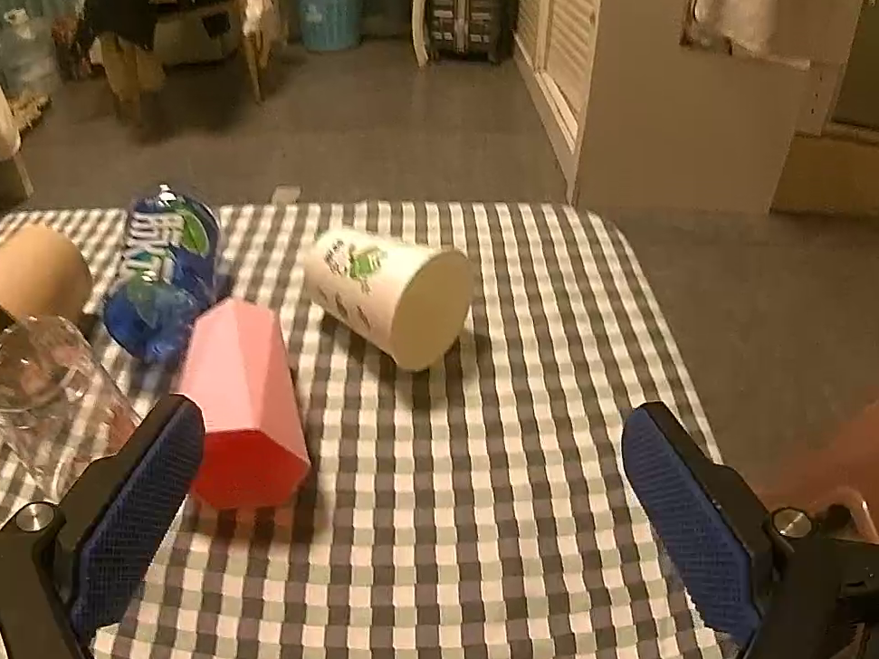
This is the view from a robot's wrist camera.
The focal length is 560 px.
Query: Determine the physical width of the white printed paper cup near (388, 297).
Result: My estimate is 6.0 cm.
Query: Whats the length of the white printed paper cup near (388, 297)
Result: Maybe 9.9 cm.
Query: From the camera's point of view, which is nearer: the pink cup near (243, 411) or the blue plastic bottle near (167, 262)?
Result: Closer: the pink cup
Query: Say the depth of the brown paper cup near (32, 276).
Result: 27.5 cm.
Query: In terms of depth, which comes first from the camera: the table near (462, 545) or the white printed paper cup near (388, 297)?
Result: The table is nearer the lens.
